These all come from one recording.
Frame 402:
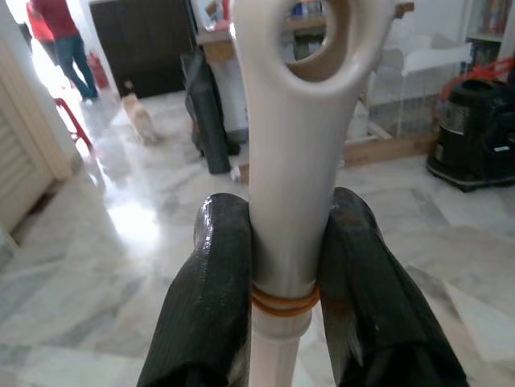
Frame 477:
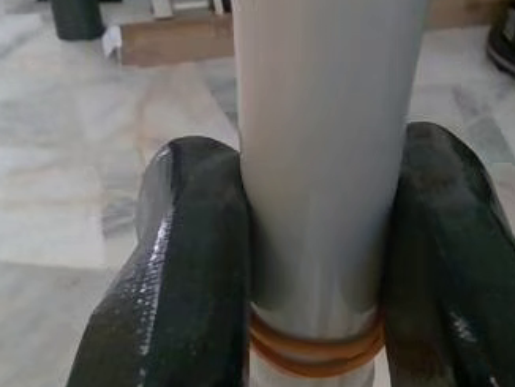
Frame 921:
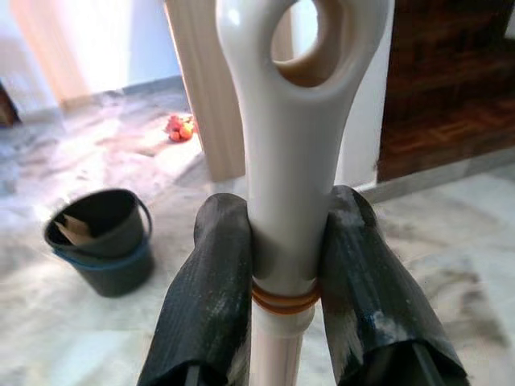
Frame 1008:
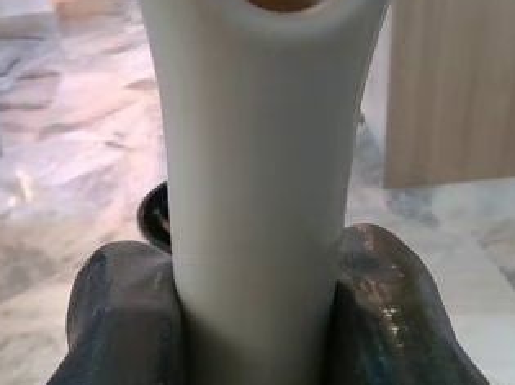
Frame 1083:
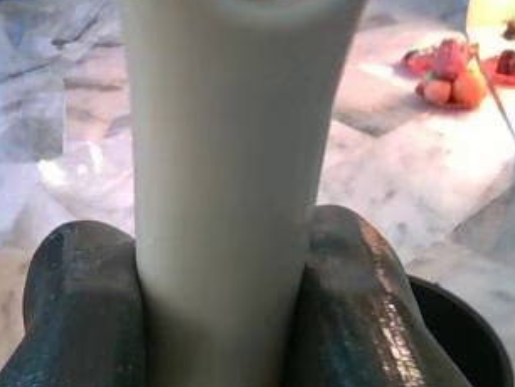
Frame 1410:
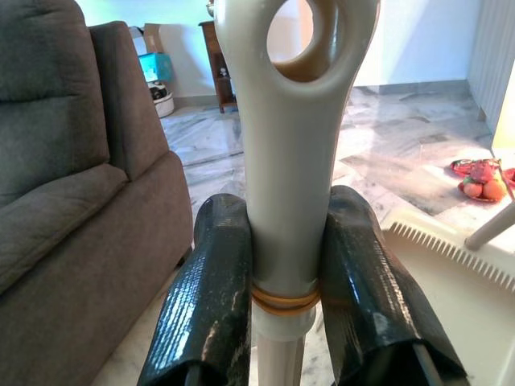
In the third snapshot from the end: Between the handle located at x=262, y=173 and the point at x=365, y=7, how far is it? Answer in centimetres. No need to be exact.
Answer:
2
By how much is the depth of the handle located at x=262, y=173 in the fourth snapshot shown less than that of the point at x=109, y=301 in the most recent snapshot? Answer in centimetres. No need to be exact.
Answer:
75
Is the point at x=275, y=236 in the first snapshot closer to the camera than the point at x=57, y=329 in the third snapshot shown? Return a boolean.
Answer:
True
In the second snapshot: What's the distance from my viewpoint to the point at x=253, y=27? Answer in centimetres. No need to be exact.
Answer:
7
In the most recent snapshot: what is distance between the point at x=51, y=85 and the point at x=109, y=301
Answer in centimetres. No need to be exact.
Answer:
54
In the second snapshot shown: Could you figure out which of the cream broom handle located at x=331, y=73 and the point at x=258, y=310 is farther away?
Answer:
point at x=258, y=310
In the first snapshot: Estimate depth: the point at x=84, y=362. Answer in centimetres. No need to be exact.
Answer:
93
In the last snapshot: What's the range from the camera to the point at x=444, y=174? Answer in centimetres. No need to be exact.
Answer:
147
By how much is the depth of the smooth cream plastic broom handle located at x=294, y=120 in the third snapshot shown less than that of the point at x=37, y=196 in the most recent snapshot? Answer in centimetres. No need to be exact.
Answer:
69
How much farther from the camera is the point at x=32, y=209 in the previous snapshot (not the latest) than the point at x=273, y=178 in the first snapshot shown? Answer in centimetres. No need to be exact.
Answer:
141
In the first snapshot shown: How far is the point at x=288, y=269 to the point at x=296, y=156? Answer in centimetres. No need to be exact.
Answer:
3
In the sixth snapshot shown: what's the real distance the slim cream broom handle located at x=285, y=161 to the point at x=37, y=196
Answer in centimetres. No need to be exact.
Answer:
86
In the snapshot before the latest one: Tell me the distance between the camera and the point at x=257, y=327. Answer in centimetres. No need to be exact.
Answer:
8
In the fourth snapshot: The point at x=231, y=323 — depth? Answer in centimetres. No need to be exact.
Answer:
8
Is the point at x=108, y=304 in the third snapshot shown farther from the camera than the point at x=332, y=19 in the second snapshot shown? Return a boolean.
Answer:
True
